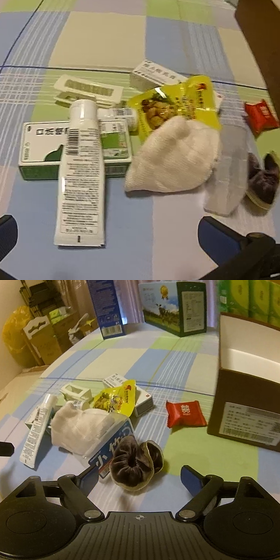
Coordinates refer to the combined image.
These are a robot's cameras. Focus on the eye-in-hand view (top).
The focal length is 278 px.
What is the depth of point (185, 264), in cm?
24.7
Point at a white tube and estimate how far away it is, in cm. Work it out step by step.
Pixel: (81, 172)
Endpoints: (79, 99), (79, 246)
Apparent span = 246 - 99 = 147 px
Actual span ~ 14.1 cm
Distance from the camera = focal length * actual span / apparent span = 278 * 14.1 / 147 = 26.7 cm
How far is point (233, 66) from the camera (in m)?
0.424
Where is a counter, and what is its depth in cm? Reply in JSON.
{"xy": [108, 39], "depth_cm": 43.8}
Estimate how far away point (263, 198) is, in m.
0.255
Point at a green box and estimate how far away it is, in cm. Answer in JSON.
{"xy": [41, 154], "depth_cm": 27.3}
